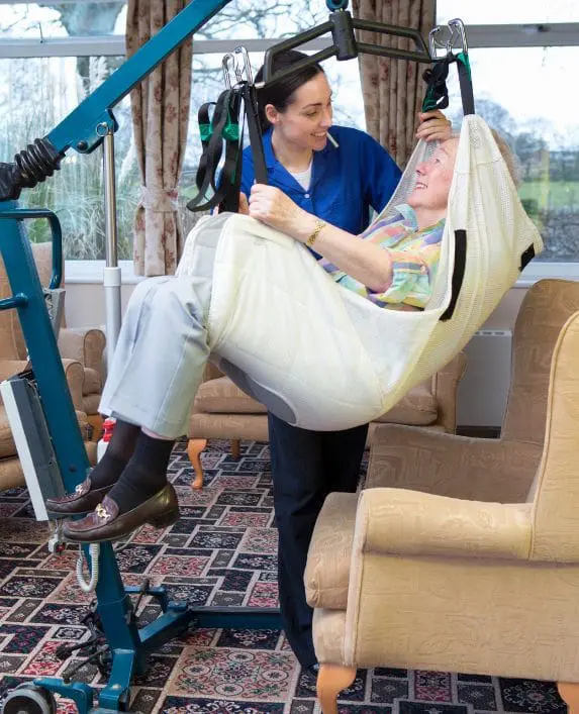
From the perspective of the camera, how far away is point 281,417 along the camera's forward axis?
2.03 m

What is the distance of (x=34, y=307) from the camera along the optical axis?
214cm

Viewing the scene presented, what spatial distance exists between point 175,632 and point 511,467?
1.01 metres

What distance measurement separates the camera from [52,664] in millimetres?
2562

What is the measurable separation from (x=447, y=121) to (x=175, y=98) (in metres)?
2.97

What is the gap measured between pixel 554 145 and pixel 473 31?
29.0 inches

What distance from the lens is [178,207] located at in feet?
16.9

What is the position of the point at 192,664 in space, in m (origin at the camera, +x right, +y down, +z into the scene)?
(-0.26, 0.82, 2.56)

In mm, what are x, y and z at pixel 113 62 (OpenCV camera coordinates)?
(-982, -1648, 5379)

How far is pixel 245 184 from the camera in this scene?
2479 millimetres

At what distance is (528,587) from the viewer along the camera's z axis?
6.26ft

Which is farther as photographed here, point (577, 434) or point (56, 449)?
point (56, 449)

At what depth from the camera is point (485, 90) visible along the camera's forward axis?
5.11m

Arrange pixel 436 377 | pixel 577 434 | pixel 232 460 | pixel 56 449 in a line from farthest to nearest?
1. pixel 232 460
2. pixel 436 377
3. pixel 56 449
4. pixel 577 434

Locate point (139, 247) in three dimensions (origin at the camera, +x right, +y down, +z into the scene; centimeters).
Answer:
(-80, -58, 514)

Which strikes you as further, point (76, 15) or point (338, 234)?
point (76, 15)

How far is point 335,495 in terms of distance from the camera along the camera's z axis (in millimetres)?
2369

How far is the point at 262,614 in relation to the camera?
107 inches

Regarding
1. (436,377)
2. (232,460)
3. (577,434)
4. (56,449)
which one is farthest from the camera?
(232,460)

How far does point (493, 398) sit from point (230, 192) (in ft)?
9.96

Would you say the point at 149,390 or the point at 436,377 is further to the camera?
the point at 436,377

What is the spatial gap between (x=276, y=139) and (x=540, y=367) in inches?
35.4

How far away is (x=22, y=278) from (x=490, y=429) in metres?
3.24
